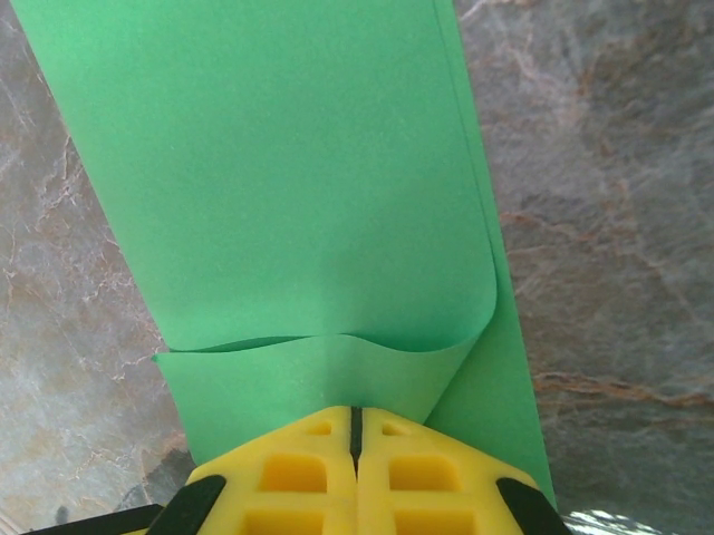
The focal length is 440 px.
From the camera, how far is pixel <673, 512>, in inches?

2.5in

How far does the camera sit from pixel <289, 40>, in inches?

2.8in

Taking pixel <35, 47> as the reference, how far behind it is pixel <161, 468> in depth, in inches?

2.1in

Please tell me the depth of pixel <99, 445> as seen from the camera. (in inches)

7.7in

